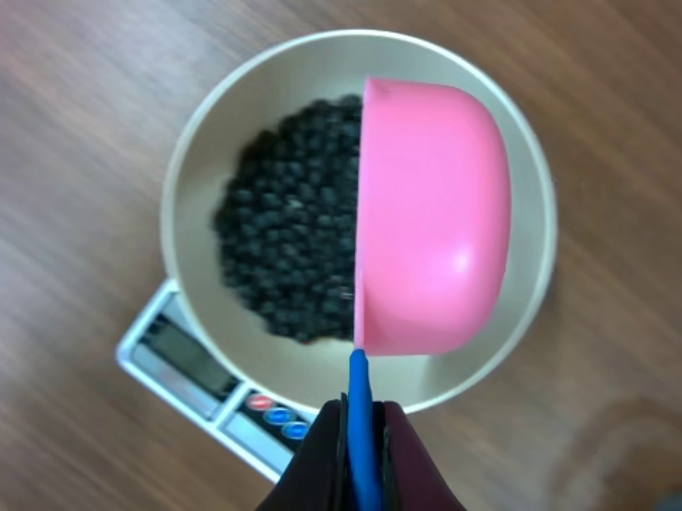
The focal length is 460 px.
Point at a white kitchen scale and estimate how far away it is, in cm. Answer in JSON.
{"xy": [260, 427], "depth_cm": 28.4}
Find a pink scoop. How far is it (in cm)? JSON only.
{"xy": [434, 198], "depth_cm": 10.6}
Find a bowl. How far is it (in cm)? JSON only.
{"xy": [314, 68], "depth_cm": 21.6}
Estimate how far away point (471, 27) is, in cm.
30.1
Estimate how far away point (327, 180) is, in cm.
24.7
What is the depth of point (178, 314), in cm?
27.8
